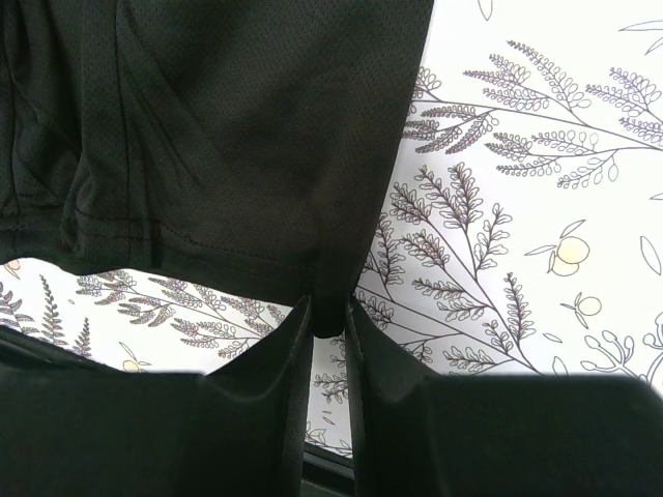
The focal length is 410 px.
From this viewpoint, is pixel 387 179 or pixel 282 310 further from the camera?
pixel 282 310

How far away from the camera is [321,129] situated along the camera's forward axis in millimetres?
134

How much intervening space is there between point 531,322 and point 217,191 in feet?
0.394

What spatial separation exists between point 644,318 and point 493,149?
7.3 cm

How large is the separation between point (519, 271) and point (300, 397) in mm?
83

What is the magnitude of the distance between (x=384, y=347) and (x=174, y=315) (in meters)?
0.111

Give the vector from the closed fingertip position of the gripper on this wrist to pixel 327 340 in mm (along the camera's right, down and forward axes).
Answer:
(0, 15, 10)

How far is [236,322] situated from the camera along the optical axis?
0.167 meters

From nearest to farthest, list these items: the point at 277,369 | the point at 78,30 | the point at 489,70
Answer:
the point at 277,369 → the point at 489,70 → the point at 78,30

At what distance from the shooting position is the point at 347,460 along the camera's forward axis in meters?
0.176

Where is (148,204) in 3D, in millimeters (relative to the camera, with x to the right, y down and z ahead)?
(-69, -18, 152)

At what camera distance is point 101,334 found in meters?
0.188

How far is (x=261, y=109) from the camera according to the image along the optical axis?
0.443 ft

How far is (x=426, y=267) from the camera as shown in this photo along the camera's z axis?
0.461ft

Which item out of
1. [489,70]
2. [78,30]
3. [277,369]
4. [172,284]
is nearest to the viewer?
[277,369]

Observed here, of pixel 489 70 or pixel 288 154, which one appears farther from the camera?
pixel 288 154

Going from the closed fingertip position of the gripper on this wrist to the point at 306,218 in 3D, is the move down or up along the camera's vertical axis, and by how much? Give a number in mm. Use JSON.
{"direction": "up", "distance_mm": 31}

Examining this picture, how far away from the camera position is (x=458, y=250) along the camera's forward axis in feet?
0.446

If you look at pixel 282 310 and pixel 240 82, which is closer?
pixel 240 82

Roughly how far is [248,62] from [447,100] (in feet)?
0.212

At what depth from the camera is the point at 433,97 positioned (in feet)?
0.404

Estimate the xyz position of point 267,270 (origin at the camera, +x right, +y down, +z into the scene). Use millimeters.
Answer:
(-24, 7, 154)

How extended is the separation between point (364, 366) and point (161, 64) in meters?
0.117

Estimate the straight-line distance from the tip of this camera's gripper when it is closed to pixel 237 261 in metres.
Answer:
0.039

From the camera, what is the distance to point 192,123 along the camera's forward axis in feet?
0.466

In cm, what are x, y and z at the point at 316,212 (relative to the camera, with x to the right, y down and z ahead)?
(-0.5, -1.4, 14.2)

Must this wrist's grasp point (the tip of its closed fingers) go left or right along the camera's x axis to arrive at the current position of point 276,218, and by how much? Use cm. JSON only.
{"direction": "left", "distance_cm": 1.9}
